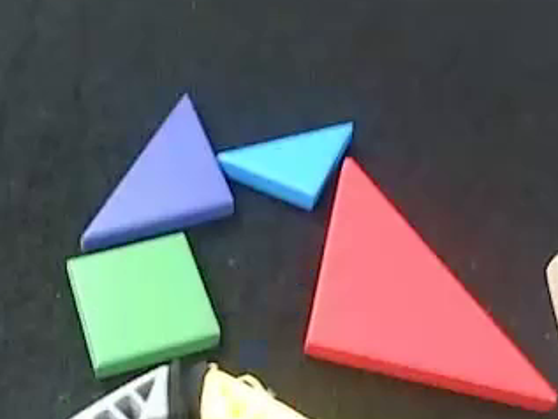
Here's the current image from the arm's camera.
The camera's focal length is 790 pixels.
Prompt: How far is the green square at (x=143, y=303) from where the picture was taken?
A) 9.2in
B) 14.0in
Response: A

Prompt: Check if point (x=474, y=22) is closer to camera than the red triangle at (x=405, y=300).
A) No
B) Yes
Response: A

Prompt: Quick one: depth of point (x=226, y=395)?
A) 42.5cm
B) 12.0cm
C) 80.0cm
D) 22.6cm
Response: B

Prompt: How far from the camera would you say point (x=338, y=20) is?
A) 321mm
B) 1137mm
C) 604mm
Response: A

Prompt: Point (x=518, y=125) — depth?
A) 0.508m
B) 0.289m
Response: B

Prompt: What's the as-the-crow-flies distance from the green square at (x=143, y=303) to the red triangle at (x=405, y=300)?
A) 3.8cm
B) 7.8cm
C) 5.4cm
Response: B

